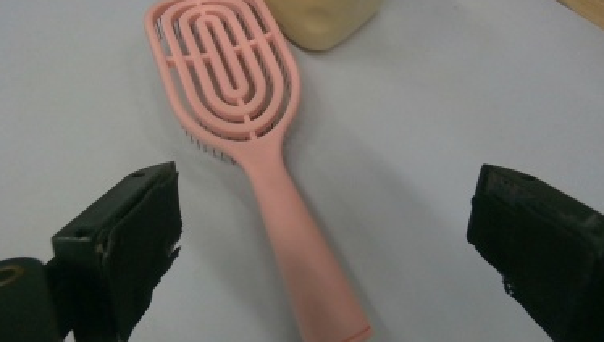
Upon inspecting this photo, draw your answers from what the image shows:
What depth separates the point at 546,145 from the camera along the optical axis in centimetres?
23.4

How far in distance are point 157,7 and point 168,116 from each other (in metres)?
0.065

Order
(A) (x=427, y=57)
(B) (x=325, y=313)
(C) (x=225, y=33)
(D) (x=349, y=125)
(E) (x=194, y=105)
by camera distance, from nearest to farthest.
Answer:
(B) (x=325, y=313) < (E) (x=194, y=105) < (C) (x=225, y=33) < (D) (x=349, y=125) < (A) (x=427, y=57)

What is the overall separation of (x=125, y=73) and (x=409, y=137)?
0.186m

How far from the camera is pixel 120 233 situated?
0.214 ft

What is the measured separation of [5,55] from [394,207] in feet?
0.853

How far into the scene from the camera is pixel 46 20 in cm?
22.6

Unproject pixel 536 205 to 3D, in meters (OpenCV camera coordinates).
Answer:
(0.048, 0.007, 0.074)

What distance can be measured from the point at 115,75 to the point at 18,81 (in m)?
0.057

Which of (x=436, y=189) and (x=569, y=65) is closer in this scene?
(x=436, y=189)

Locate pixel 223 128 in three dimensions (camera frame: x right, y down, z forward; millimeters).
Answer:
(-41, -22, 180)

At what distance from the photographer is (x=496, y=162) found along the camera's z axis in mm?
226

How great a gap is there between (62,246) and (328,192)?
6.15 inches

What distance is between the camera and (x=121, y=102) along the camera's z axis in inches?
8.30

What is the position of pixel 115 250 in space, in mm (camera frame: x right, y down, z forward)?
(-35, 15, 64)

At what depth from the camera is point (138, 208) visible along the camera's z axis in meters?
0.071

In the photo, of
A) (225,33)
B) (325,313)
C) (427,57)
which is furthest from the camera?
(427,57)

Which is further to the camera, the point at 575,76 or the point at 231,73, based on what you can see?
the point at 575,76

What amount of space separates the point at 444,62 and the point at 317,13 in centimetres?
10.6

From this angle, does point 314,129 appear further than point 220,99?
Yes

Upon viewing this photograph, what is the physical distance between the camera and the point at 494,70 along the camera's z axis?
0.254m

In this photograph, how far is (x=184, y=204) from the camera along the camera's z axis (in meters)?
0.193

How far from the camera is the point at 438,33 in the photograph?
0.261 meters
